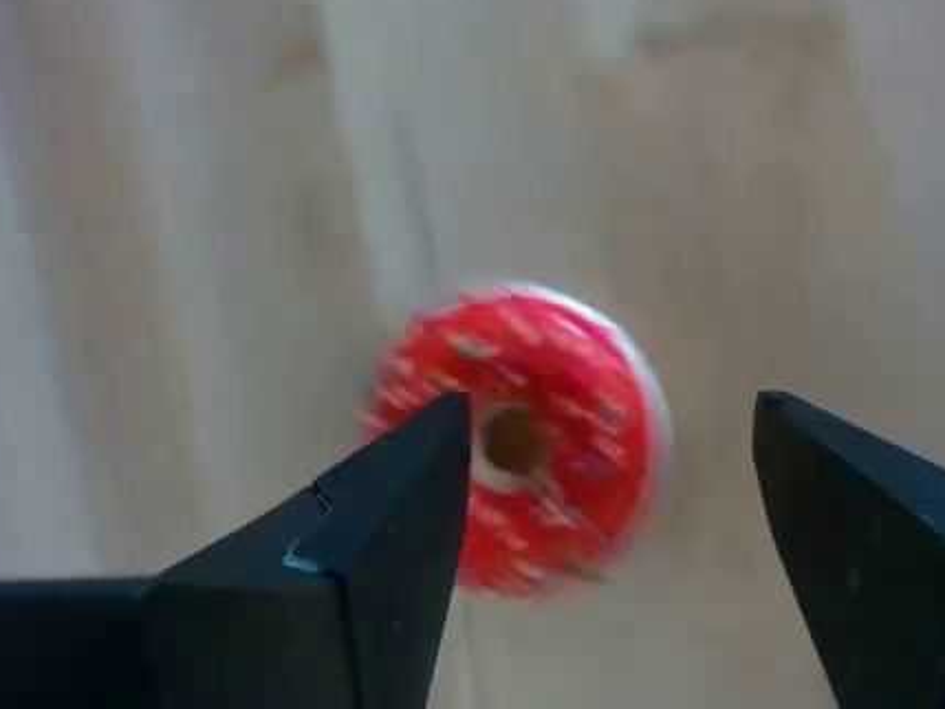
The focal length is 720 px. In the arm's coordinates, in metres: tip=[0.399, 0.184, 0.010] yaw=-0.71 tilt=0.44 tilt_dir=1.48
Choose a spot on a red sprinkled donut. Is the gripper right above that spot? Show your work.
Red sprinkled donut: pixel (516, 441)
Spot straight below the gripper: (630, 436)
Offset right in the image ~ -0.019 m
Offset up in the image ~ -0.001 m
Image right, in the arm's axes = (cos(yaw), sin(yaw)) = (cos(-0.71), sin(-0.71)) = (0.758, -0.652)
Image up, in the arm's axes = (-sin(yaw), cos(yaw)) = (0.652, 0.758)
Move = offset right * image right + offset up * image up = -0.019 * (0.758, -0.652) + (-0.001) * (0.652, 0.758) = (-0.015, 0.012) m
Target = tip + move = (0.399, 0.184) + (-0.015, 0.012) = (0.384, 0.196) m
Length of the move = sqrt((-0.015)**2 + 0.012**2) = 0.019 m
Lined up (within 0.02 m)? 0.019 < 0.02, so yes
